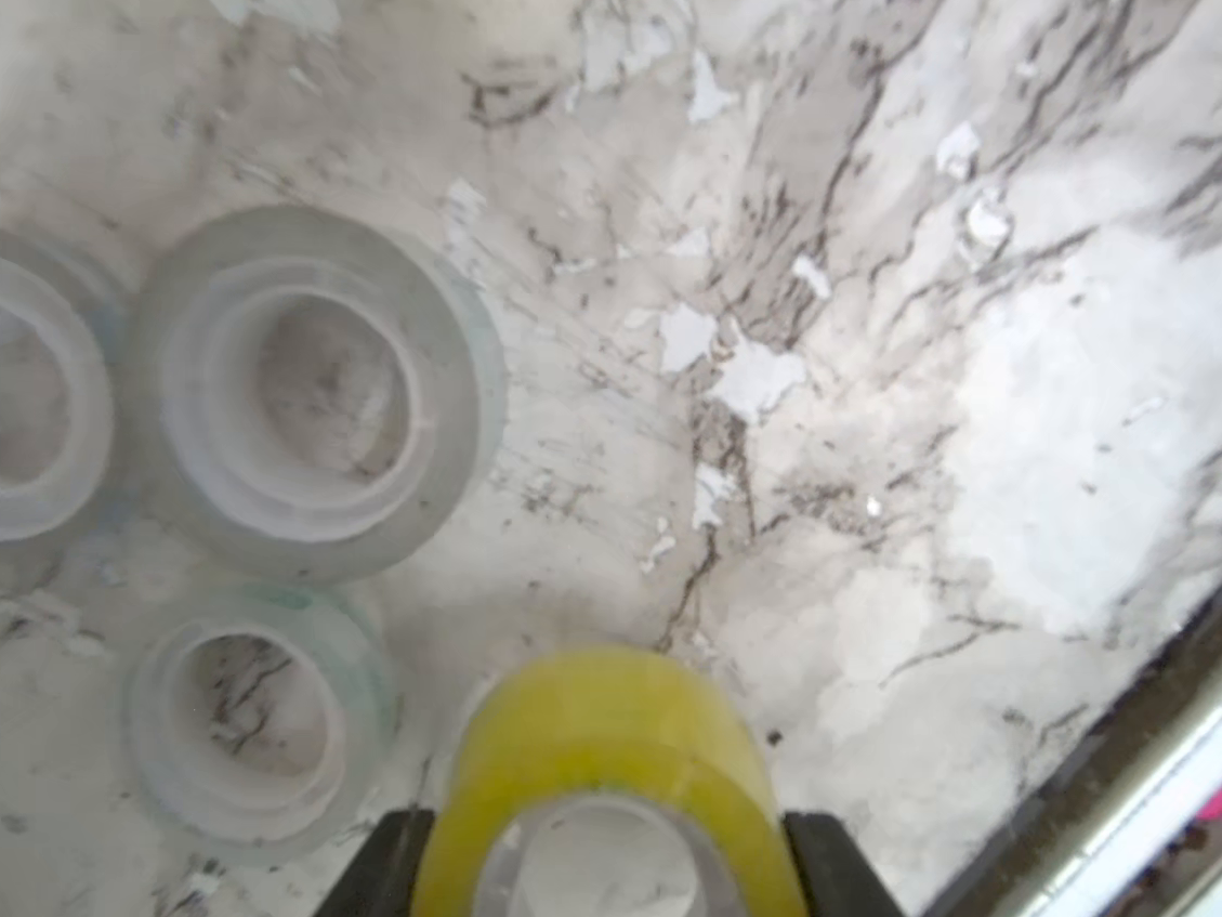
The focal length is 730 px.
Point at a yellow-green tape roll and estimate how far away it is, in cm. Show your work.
Pixel: (607, 736)
Edges: (423, 860), (792, 860)
Apparent size = 792 - 423 = 369 px
Real size ~ 3.5 cm
Depth = focal length * real size / apparent size = 730 * 3.5 / 369 = 6.9 cm
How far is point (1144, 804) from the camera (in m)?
0.111
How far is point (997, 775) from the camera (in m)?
0.114
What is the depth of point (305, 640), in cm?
10.5
